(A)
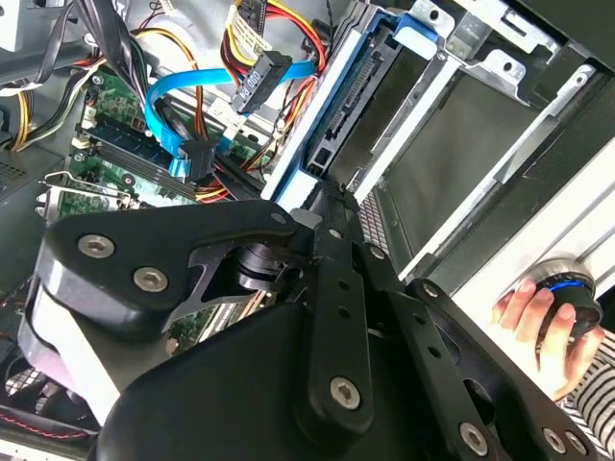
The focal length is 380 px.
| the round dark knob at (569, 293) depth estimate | 36.5 cm |
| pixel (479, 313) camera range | 43.0 cm |
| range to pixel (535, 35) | 13.2 cm |
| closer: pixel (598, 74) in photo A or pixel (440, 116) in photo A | pixel (598, 74) in photo A |
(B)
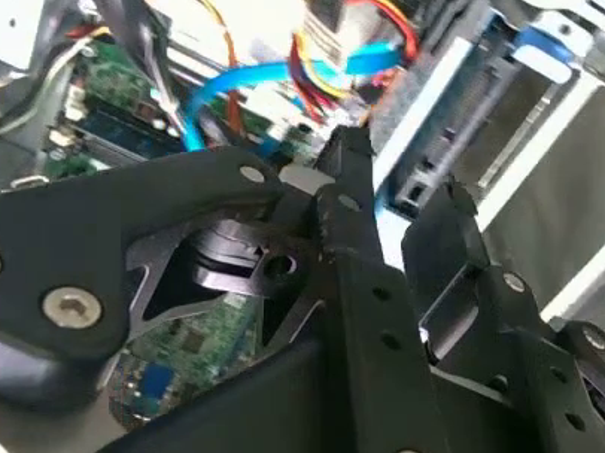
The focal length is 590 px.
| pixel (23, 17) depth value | 17.8 cm |
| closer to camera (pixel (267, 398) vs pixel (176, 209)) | pixel (267, 398) |
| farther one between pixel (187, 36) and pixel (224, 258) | pixel (187, 36) |
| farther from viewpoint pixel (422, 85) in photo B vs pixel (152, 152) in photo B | pixel (152, 152) in photo B |
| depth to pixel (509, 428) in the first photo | 8.4 cm |
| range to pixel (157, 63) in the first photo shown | 29.4 cm |
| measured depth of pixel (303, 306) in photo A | 8.8 cm |
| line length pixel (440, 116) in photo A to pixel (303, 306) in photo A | 24.3 cm |
